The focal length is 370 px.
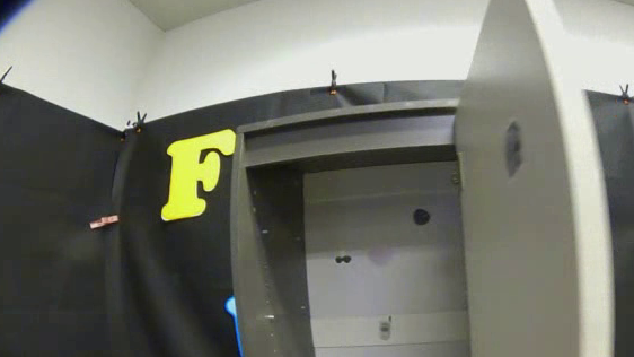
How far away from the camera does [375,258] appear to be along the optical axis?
739mm

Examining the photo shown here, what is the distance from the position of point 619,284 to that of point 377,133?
90.6 cm

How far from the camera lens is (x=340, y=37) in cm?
125.8

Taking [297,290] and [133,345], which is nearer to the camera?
[297,290]

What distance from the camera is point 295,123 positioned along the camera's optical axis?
58.5 cm

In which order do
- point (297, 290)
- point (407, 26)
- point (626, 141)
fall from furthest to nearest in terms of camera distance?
1. point (407, 26)
2. point (626, 141)
3. point (297, 290)

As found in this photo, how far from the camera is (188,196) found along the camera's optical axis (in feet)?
3.559

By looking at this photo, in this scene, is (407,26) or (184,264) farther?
(407,26)

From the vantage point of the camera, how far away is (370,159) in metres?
0.666

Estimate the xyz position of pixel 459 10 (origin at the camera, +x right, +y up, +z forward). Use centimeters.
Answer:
(43.6, 76.0, 120.1)

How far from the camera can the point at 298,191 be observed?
81.1 cm

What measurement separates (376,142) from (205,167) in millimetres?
694

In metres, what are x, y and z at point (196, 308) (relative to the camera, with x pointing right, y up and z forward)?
(-0.370, -0.388, 0.979)

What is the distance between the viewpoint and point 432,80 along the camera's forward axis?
1.100 metres

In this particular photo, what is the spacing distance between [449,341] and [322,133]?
1.720 feet

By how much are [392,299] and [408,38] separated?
992mm

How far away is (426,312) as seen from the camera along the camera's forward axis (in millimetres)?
673
